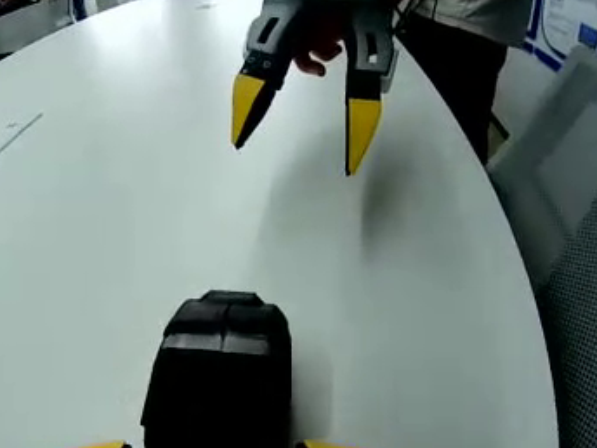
**How far is the point at x=221, y=131 beyond the point at x=32, y=256 as seen from the camera? Roughly is fine.**
Something like 15 cm.

**How far is the point at x=311, y=165 beyond the point at x=221, y=346 as seen from the camera? Roughly is fine.**
Something like 23 cm.

**How far is the point at x=158, y=171 beyond the point at x=420, y=433 as seen from the camera? Roughly is fine.**
Something like 15 cm.

**please estimate depth for the point at x=72, y=198
Roughly is fine.**
28 cm or so.

**How long would a straight line from the point at x=72, y=198 to the point at x=311, y=165 be? Roughly is fine.**
Estimated: 22 cm.

**Let me check the distance from the point at x=221, y=131 to the point at x=158, y=171. Roughly is fine.**
Best guess: 9 cm.

